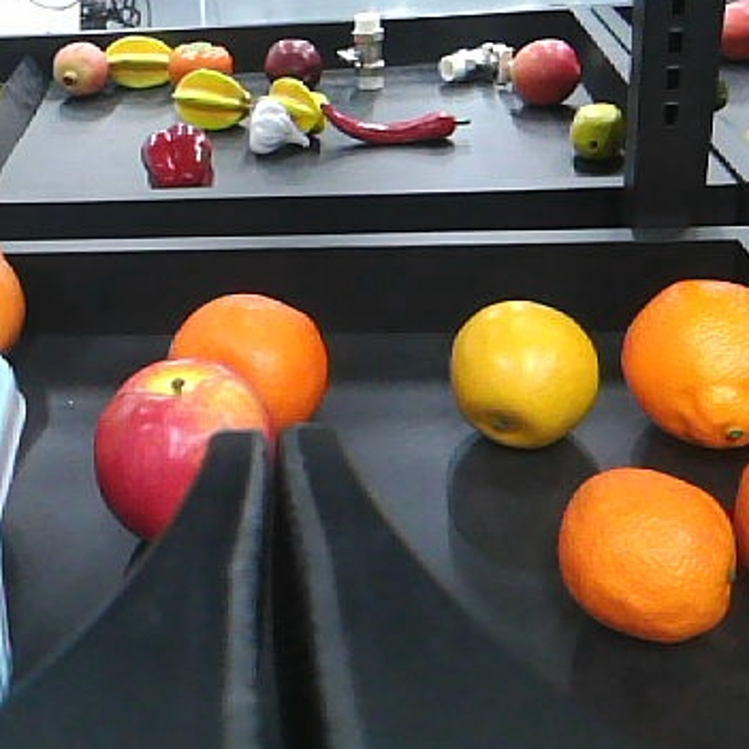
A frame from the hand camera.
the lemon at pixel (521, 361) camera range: 60 cm
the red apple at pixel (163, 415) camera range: 54 cm
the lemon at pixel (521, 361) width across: 8 cm
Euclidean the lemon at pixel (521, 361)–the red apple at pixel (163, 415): 21 cm
